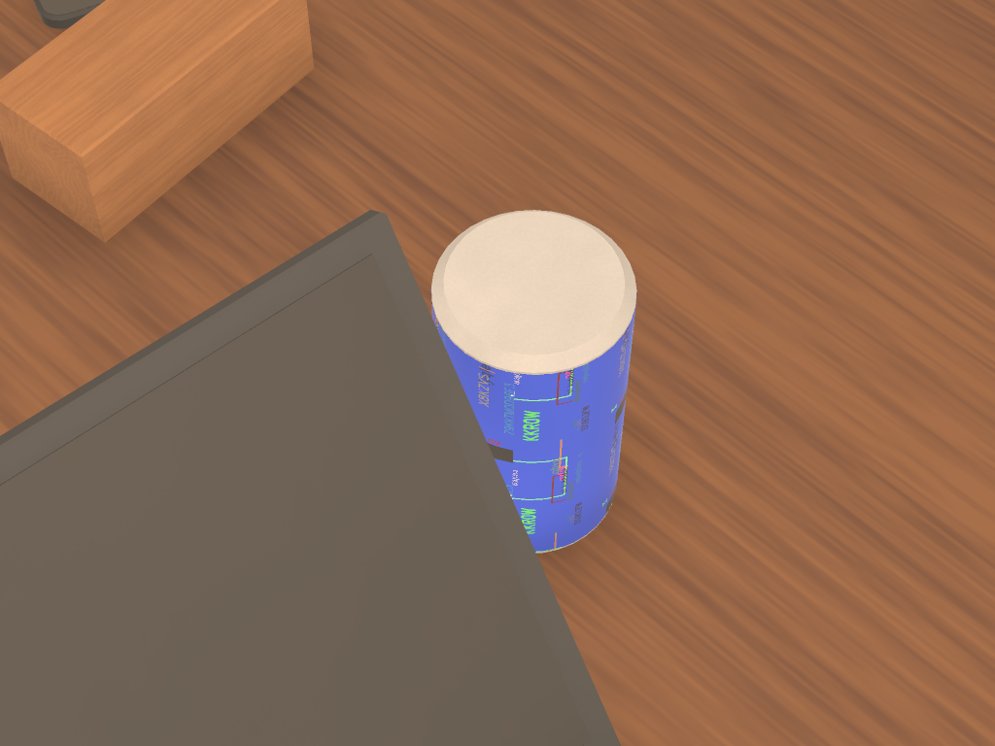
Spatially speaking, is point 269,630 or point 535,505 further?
point 535,505

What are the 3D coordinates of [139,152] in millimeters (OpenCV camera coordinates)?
(-143, -89, 737)

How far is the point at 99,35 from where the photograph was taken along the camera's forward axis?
745 millimetres

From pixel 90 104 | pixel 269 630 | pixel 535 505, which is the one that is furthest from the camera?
pixel 90 104

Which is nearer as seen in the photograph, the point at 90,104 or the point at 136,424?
the point at 136,424

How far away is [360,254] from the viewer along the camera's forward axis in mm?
525

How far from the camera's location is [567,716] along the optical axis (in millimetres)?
599

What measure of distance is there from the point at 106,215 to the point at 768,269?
26.8cm

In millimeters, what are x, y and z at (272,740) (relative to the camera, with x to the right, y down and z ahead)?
(-66, 108, 541)

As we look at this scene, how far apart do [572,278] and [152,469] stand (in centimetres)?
15.6

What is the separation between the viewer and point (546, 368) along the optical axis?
0.571 meters

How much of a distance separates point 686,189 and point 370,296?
0.272 metres

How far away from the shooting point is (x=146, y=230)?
2.481ft

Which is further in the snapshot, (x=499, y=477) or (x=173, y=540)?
(x=499, y=477)

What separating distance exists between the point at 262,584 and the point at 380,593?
0.130 ft

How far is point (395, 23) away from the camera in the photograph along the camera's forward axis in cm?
82.5

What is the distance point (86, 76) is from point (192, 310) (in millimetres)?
102

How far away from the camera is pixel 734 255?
74.9 centimetres

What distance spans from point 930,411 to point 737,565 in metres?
0.104

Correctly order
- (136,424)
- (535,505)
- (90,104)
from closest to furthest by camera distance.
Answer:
(136,424), (535,505), (90,104)

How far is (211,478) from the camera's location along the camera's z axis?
51.4 centimetres

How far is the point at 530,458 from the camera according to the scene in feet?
2.009

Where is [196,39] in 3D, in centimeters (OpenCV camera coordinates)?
(-12.2, -13.5, 74.4)
